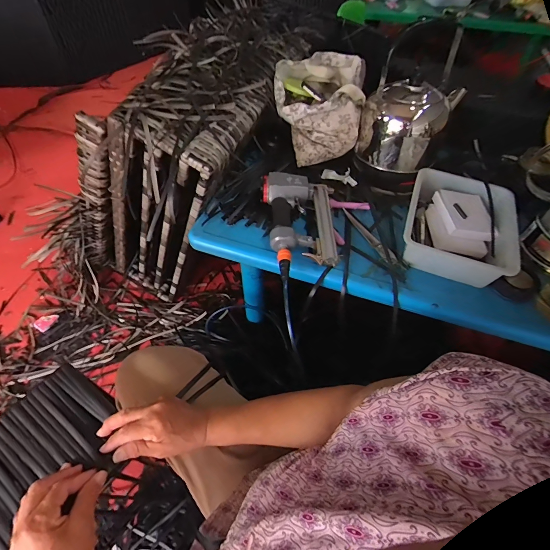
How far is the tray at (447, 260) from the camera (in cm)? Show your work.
Edges: (463, 176), (464, 284)
Real span ≈ 22.3 cm
Span in pixels = √((464 - 463)² + (284 - 176)²) = 108 px
Focal length ≈ 320 px
Depth = focal length · real span / span in pixels = 320 · 22.3 / 108 = 66.1 cm
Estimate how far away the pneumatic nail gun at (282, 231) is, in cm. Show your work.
Edges: (305, 176), (319, 264)
Real span ≈ 19.0 cm
Span in pixels = √((319 - 305)² + (264 - 176)²) = 89 px
Depth = focal length · real span / span in pixels = 320 · 19.0 / 89 = 68.3 cm
